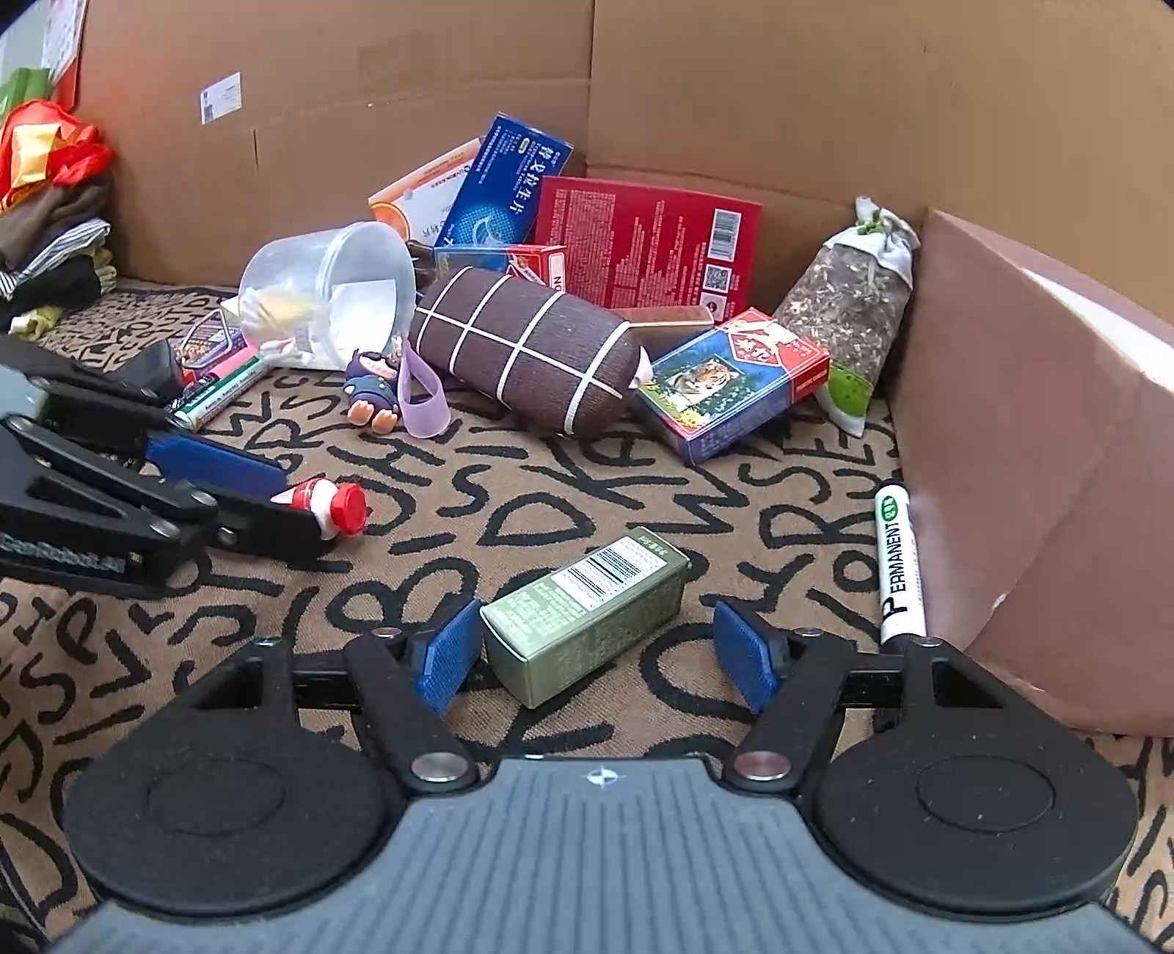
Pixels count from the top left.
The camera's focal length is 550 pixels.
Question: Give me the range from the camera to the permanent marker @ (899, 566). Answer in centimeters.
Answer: Maybe 17.7 cm.

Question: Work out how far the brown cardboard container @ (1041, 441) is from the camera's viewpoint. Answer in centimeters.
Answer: I'd say 11.2 cm.

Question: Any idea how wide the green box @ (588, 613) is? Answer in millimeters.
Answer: Roughly 30 mm.

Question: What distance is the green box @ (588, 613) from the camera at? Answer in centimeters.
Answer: Somewhere near 14.3 cm.

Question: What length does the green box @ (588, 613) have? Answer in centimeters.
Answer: Roughly 6.5 cm.

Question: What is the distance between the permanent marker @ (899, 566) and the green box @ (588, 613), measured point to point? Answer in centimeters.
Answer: ~11.6 cm

